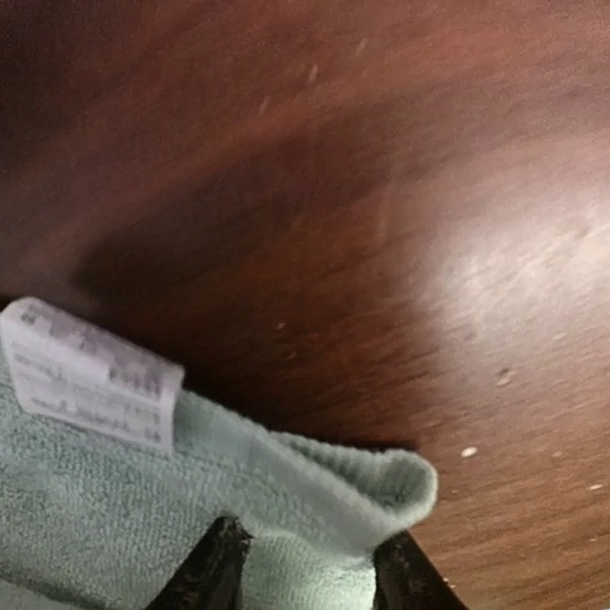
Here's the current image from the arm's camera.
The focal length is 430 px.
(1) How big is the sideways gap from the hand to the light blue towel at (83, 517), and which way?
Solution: About 2.3 in to the left, I think.
